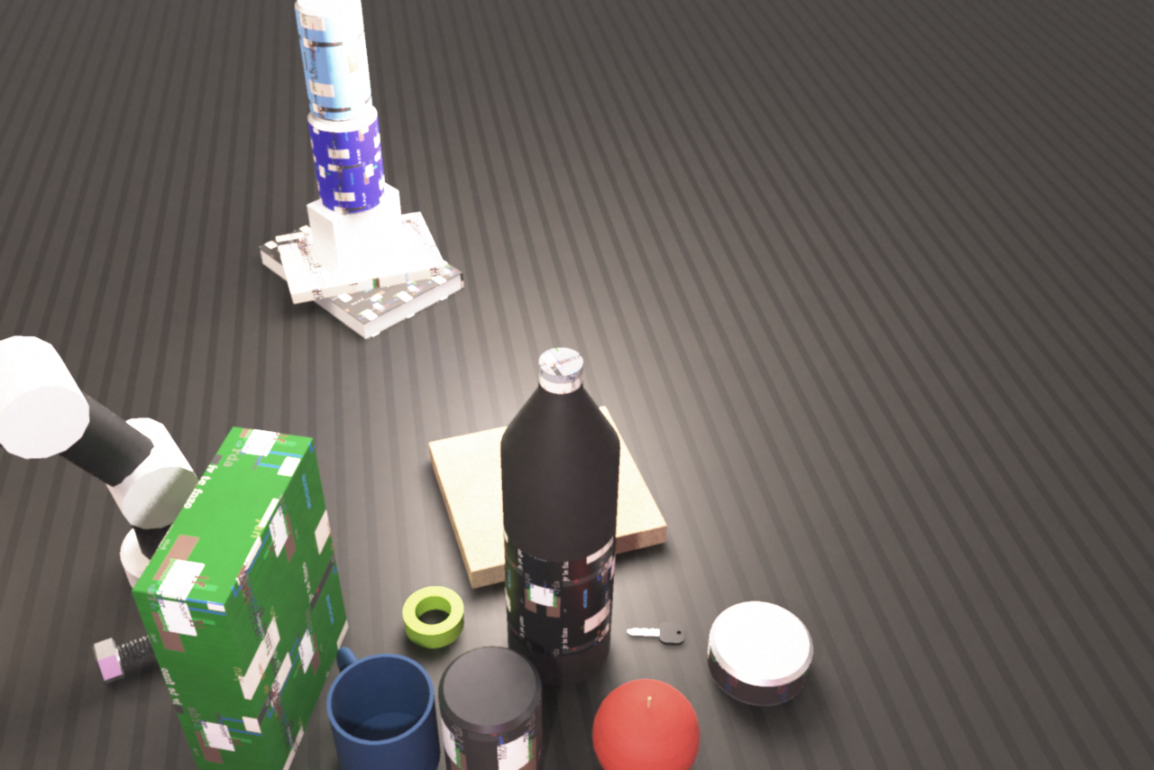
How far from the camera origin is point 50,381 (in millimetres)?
822

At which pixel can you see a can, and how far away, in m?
(491, 711), 0.796 m

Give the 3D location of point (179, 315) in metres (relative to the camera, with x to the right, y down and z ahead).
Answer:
(-0.461, -0.081, 1.320)

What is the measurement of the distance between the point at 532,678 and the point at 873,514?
0.431m

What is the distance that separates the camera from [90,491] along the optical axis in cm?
110.3

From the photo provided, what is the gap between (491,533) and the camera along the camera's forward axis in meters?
1.038

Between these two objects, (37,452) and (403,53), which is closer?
(37,452)

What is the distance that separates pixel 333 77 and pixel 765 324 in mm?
553

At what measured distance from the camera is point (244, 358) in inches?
49.66

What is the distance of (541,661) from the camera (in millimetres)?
925

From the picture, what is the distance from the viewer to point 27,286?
135.9 cm

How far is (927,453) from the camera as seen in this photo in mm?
1160

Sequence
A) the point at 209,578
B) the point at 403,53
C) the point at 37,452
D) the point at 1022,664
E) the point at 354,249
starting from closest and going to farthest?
the point at 209,578, the point at 37,452, the point at 1022,664, the point at 354,249, the point at 403,53

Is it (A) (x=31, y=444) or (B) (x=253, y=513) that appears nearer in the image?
(B) (x=253, y=513)

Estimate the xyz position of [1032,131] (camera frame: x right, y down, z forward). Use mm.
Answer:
(679, -378, 1693)

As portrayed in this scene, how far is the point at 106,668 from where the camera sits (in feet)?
3.022

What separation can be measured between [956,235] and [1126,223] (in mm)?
238

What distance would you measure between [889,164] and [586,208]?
44.9 cm
